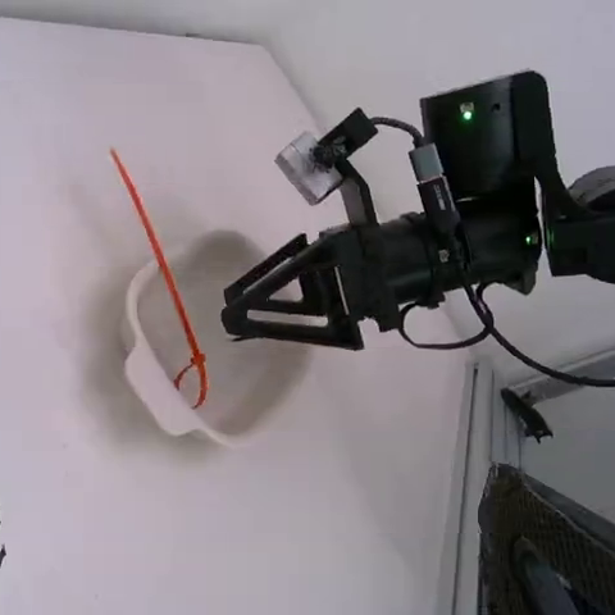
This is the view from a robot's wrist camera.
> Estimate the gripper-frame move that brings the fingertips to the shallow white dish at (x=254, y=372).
0.5 in to the right, then 6.5 in down, then 11.7 in forward
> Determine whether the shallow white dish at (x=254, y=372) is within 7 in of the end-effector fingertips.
no
